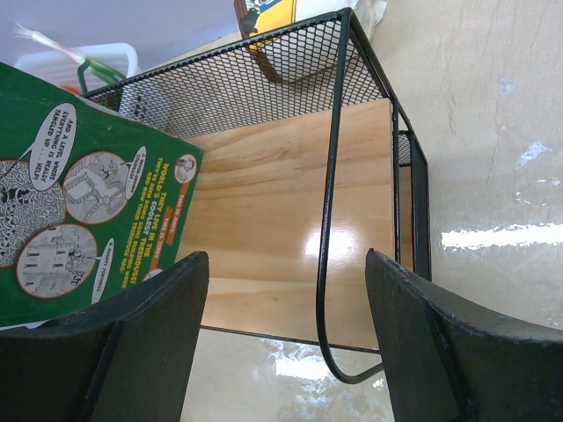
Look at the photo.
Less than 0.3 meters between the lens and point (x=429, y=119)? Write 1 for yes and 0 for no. 0
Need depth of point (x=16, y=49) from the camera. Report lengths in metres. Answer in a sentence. Along the camera's viewing axis, point (x=16, y=49) is 0.564 meters out.
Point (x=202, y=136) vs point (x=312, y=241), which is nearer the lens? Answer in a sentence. Between point (x=202, y=136) and point (x=312, y=241), the one that comes first in depth is point (x=312, y=241).
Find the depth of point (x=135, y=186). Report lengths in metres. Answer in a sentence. The depth of point (x=135, y=186) is 0.224 meters.
